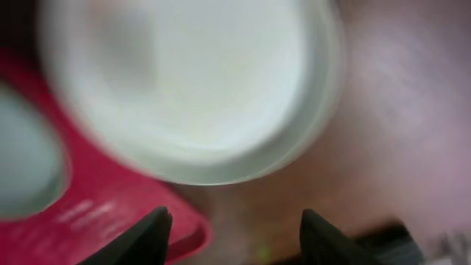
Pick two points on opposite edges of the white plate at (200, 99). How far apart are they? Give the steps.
True size ≈ 22.8 cm
Edges: (54, 92), (338, 92)
Size in pixels = 338 - 54 = 284 px
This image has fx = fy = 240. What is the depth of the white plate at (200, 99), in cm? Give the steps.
Depth = focal length * true size / size in pixels = 240 * 22.8 / 284 = 19.3 cm
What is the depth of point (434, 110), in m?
0.204
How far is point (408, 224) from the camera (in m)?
0.285
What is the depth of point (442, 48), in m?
0.177
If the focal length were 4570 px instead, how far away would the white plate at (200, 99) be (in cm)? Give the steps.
Depth = focal length * true size / size in pixels = 4570 * 22.8 / 284 = 366.9 cm
